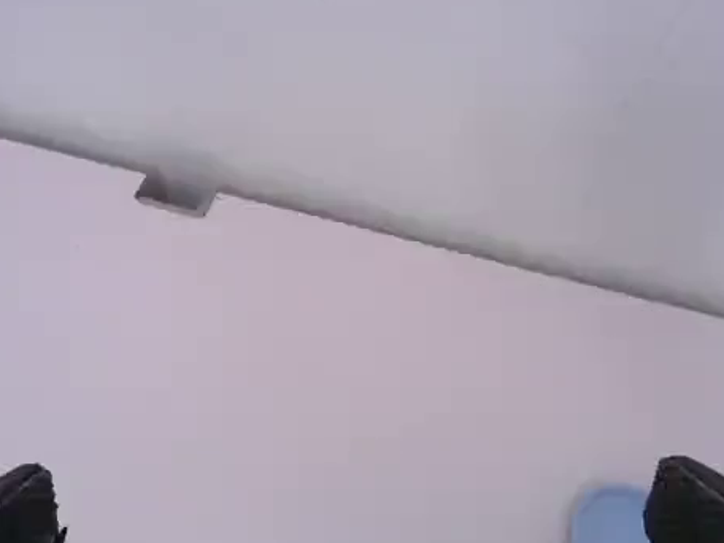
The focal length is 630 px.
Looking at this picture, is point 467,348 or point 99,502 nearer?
point 99,502

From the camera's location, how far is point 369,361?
464mm

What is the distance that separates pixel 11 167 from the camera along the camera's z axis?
0.53 meters

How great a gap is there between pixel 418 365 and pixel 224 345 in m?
0.14

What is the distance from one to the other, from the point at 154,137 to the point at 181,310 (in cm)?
16.4

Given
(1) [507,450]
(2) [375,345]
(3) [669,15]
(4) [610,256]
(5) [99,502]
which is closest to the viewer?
(3) [669,15]

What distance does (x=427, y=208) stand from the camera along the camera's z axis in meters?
0.52

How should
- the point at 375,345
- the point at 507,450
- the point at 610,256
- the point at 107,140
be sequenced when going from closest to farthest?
the point at 507,450 < the point at 375,345 < the point at 610,256 < the point at 107,140

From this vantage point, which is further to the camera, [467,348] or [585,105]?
[467,348]

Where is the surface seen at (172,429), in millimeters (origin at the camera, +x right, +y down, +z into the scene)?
(-129, 108, 423)

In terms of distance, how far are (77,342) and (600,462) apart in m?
0.39

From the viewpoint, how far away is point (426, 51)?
0.40 metres

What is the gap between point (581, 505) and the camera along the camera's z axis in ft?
1.35

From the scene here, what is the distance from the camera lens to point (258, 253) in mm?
507

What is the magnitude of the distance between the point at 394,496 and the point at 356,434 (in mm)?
48

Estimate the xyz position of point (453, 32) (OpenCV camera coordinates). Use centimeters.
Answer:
(5.7, -14.8, 38.6)

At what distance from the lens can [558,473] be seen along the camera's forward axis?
43.0 centimetres

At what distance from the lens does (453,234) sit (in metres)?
0.54

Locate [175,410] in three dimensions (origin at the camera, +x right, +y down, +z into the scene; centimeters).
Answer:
(-13.0, 9.7, 43.0)

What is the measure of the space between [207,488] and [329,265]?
19.3 centimetres

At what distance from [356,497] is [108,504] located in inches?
6.25

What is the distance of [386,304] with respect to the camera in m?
0.49
